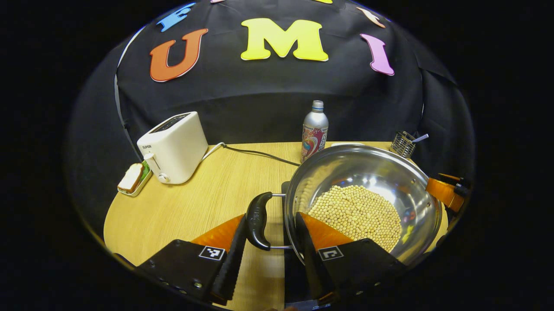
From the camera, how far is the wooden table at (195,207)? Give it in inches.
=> 9.8 inches
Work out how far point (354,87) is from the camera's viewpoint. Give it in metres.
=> 0.448 metres
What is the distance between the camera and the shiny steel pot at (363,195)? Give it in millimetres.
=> 201 millimetres
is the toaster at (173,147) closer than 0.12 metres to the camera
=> no
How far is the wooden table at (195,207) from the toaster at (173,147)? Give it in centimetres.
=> 16.5 centimetres
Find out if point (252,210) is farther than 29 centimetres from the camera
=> no
